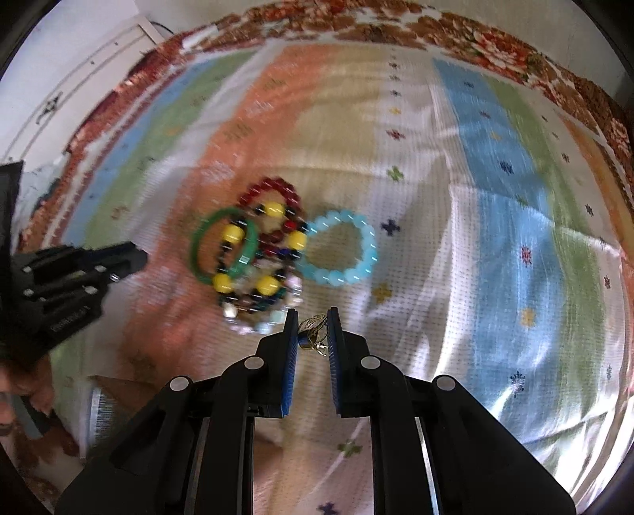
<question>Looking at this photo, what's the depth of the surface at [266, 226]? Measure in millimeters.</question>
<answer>210 mm.</answer>
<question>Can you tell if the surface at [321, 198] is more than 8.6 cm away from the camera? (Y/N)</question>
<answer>Y.</answer>
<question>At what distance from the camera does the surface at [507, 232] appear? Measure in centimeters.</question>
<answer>17.2 cm.</answer>
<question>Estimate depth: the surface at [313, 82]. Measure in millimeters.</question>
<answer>302 mm.</answer>
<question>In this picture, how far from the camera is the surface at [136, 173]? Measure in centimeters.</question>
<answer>26.9 cm.</answer>
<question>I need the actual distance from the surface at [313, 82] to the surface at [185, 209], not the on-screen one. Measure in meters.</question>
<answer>0.267 m.</answer>
